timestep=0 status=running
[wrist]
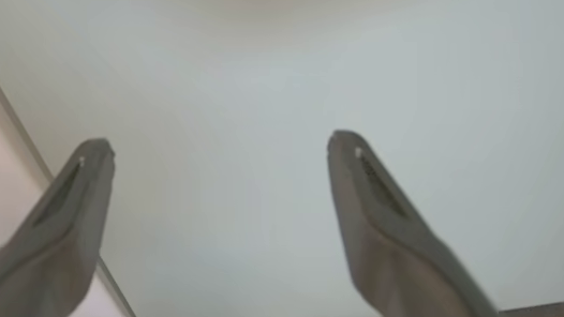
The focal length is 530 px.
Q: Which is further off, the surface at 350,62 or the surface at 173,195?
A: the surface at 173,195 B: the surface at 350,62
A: A: the surface at 173,195
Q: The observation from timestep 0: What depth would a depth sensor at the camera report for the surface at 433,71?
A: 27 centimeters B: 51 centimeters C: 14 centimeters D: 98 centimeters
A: A: 27 centimeters
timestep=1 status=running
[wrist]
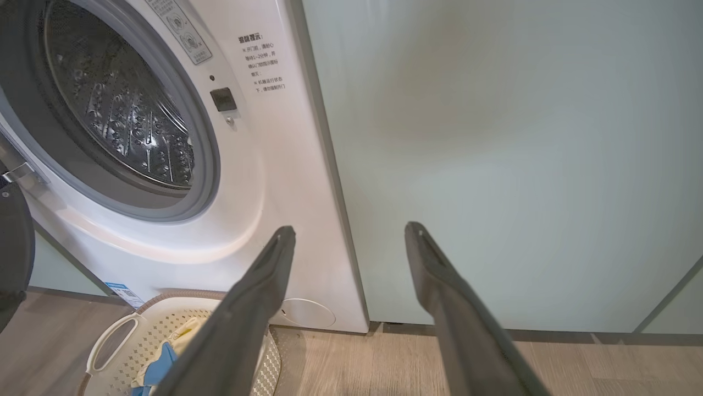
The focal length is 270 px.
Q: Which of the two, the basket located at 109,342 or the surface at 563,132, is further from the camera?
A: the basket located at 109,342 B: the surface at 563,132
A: A: the basket located at 109,342
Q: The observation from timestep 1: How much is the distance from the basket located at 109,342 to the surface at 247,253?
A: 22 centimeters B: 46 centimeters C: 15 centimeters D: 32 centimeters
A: D: 32 centimeters
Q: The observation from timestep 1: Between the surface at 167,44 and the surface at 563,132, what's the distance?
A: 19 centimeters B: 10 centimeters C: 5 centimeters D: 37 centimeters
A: D: 37 centimeters
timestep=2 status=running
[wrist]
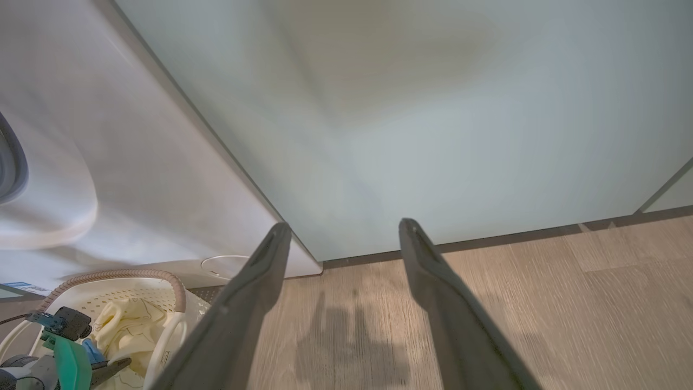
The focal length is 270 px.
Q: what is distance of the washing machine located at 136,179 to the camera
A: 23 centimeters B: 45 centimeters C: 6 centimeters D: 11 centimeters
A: A: 23 centimeters
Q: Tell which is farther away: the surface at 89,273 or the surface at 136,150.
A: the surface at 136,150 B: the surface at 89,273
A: B: the surface at 89,273
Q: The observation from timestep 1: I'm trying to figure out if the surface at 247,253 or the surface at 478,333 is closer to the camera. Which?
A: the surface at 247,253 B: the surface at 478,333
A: B: the surface at 478,333
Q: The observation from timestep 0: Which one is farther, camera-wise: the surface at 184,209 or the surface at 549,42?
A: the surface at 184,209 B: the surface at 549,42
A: A: the surface at 184,209
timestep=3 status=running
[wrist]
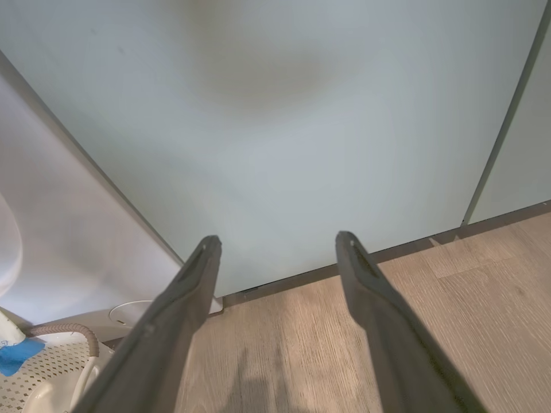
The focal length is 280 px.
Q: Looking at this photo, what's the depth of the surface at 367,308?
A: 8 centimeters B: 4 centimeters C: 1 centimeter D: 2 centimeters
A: A: 8 centimeters
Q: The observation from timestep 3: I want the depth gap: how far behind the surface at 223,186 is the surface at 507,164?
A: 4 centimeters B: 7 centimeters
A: B: 7 centimeters
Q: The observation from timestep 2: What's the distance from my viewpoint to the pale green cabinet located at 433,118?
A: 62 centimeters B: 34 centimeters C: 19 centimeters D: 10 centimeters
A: C: 19 centimeters
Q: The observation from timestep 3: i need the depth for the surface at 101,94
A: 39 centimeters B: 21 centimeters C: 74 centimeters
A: B: 21 centimeters
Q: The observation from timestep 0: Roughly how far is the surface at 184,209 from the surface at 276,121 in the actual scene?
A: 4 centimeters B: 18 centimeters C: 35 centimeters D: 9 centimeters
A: D: 9 centimeters
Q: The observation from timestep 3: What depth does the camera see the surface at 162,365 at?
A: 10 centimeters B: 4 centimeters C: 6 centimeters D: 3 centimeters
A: C: 6 centimeters
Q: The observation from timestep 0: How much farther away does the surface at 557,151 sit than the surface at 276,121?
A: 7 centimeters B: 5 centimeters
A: B: 5 centimeters
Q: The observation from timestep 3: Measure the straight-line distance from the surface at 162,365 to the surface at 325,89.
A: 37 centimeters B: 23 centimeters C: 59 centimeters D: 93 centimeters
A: B: 23 centimeters
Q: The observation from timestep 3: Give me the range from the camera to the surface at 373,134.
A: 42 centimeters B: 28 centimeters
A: B: 28 centimeters
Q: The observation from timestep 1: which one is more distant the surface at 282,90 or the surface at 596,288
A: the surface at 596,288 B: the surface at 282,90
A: A: the surface at 596,288
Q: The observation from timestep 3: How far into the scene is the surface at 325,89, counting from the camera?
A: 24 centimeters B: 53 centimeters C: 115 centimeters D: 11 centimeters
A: A: 24 centimeters
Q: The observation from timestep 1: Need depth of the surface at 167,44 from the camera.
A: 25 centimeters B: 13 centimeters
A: A: 25 centimeters
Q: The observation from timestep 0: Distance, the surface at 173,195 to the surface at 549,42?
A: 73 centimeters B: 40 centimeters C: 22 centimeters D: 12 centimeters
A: C: 22 centimeters
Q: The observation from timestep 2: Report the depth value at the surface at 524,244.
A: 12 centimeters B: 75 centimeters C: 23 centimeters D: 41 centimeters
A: D: 41 centimeters
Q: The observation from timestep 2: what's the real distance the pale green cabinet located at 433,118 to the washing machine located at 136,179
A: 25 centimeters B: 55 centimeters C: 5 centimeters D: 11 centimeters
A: A: 25 centimeters
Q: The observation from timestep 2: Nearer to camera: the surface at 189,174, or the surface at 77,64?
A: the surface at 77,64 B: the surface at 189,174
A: A: the surface at 77,64
